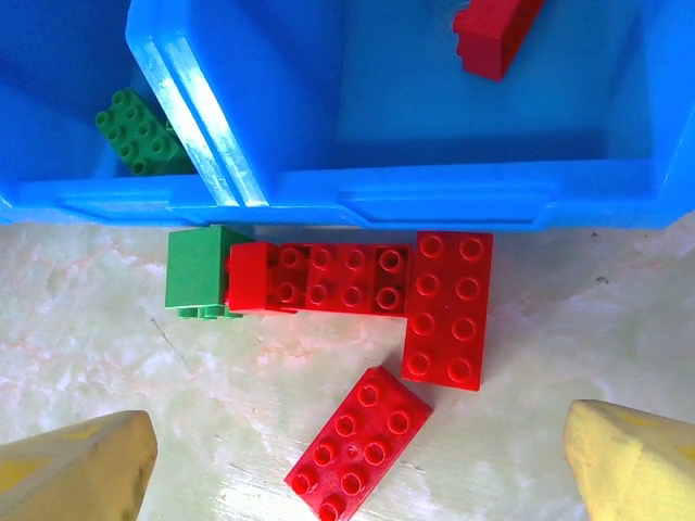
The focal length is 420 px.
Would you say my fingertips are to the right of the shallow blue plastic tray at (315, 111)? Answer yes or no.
yes

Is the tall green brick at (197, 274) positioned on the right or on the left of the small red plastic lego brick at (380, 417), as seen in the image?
left

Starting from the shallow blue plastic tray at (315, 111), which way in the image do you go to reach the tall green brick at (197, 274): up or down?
down

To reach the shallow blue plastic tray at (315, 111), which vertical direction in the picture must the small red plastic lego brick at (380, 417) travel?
up

